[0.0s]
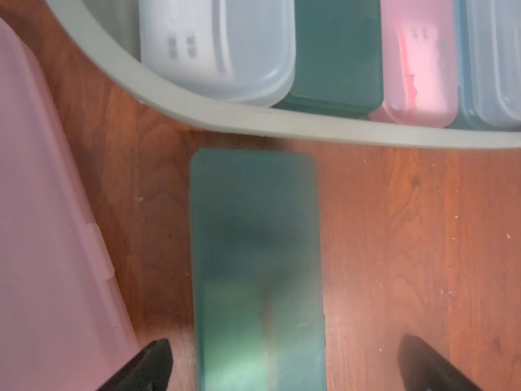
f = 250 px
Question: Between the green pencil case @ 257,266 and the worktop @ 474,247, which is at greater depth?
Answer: the worktop

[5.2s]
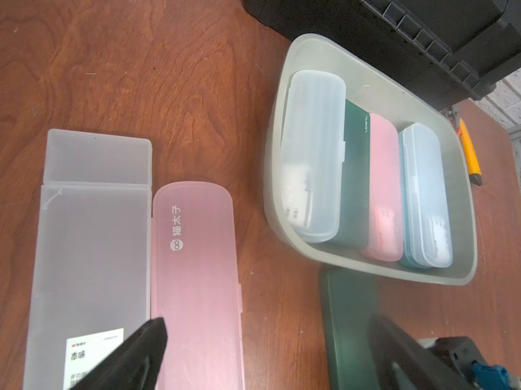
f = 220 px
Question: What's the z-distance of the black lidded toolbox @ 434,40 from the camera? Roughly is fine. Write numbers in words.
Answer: twenty-nine centimetres

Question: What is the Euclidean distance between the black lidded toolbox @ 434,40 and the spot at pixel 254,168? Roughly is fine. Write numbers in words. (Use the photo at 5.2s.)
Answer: twenty-nine centimetres

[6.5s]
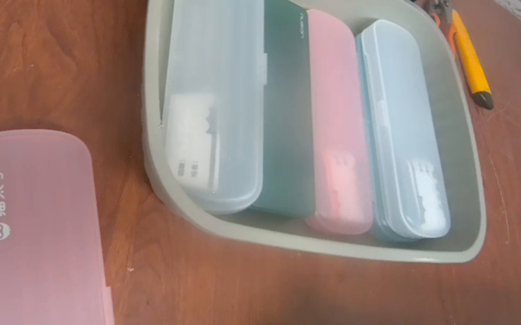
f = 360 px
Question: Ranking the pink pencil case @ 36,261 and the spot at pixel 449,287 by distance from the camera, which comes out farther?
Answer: the spot at pixel 449,287

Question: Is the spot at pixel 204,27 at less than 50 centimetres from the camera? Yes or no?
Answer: yes

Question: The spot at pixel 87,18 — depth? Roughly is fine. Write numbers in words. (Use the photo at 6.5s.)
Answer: twenty-five centimetres

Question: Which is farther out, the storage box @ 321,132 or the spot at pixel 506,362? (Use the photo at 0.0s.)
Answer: the spot at pixel 506,362

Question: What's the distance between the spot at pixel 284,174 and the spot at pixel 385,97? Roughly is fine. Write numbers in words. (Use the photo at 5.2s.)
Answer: twenty-two centimetres

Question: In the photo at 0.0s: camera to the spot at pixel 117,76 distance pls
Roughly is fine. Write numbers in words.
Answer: eight centimetres

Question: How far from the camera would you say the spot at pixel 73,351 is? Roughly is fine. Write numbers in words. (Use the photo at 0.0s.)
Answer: twelve centimetres

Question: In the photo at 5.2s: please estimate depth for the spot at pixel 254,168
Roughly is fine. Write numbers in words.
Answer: twenty-seven centimetres

